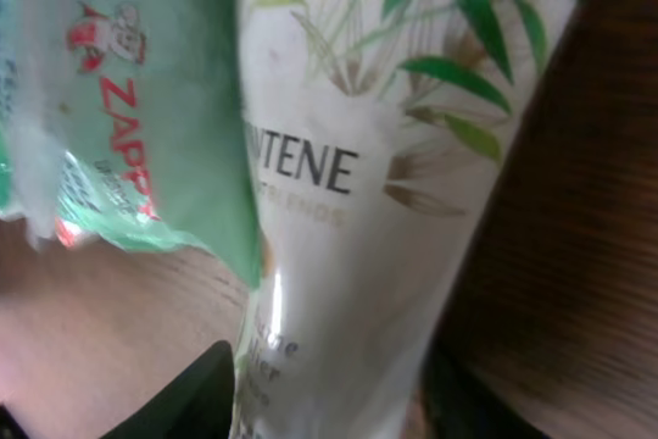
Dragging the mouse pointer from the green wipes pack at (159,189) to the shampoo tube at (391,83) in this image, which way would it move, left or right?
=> right
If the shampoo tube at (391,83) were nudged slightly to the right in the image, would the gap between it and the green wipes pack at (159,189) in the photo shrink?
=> no
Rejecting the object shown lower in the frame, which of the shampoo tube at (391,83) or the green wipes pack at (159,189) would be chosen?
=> the shampoo tube
